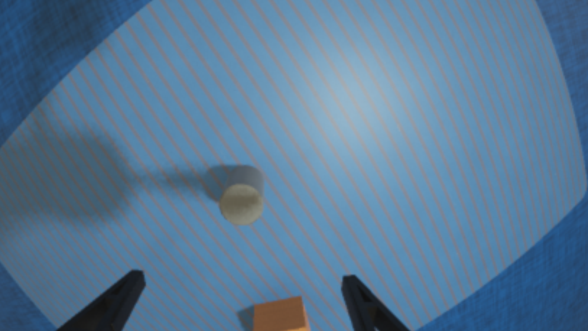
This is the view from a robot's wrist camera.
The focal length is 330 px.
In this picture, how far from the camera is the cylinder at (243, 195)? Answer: 236 millimetres.
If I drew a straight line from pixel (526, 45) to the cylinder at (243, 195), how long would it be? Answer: 315 millimetres.
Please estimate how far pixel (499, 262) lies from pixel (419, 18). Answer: 291 millimetres.
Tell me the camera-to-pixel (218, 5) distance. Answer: 246 millimetres.
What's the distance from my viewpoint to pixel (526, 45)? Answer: 273 millimetres.
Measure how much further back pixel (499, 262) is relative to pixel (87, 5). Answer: 105 millimetres.
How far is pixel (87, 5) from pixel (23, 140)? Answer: 153 millimetres.
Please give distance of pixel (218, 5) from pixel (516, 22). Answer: 290 millimetres.
